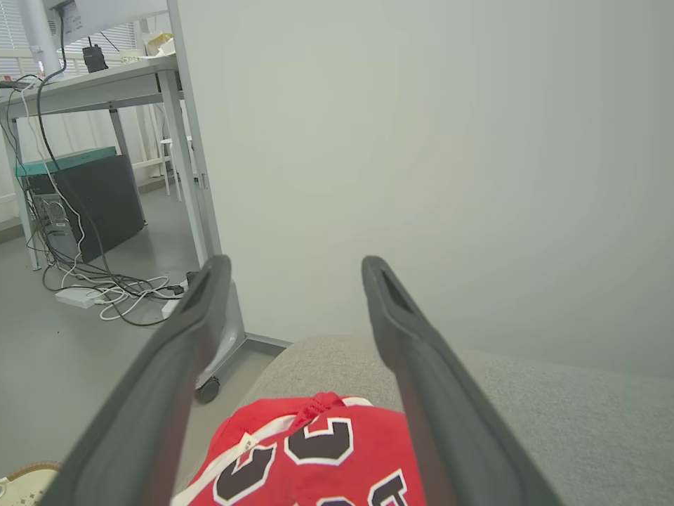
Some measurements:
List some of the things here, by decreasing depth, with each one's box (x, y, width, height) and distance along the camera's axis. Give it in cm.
- black computer tower: [22, 155, 123, 109]; 172.6 cm
- teal box: [15, 146, 102, 30]; 160.9 cm
- white power strip: [55, 287, 50, 22]; 130.5 cm

